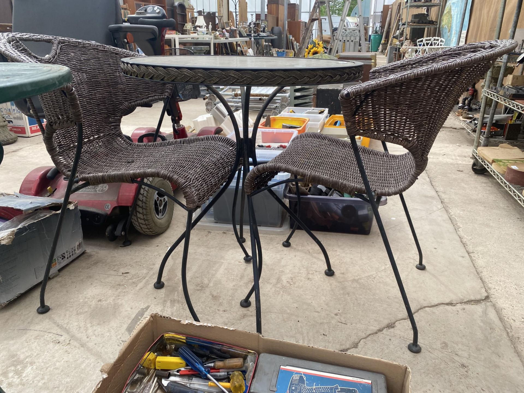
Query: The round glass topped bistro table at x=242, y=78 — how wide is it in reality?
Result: 0.554m
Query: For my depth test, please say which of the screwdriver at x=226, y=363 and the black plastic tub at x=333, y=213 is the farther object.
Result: The black plastic tub
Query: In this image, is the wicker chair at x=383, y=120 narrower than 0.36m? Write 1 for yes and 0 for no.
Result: 0
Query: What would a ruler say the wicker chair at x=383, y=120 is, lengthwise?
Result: 0.865m
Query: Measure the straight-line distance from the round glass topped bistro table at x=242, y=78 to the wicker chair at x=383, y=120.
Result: 0.367m
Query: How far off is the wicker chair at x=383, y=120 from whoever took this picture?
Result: 1.219m
